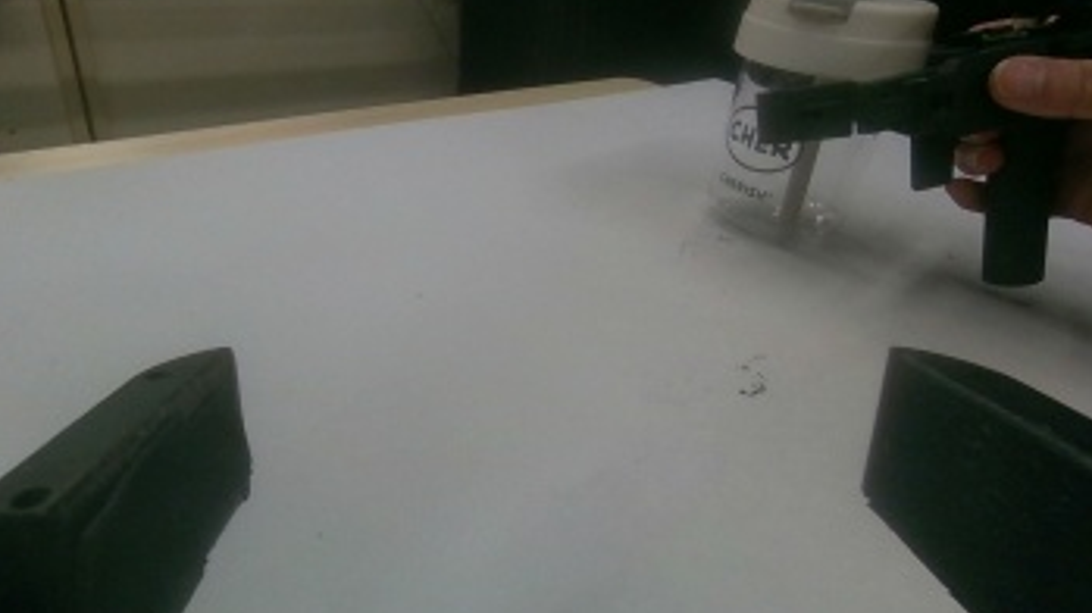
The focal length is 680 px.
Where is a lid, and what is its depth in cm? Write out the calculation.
Location: (818, 29)
Endpoints: (742, 20), (928, 45)
Span in the image = sqrt((928 - 742)^2 + (45 - 20)^2) = 188 px
Actual span: about 7.6 cm
Distance = focal length * actual span / span in the image = 680 * 7.6 / 188 = 27.5 cm
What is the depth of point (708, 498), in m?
0.193
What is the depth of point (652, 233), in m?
0.343
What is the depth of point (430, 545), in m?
0.170
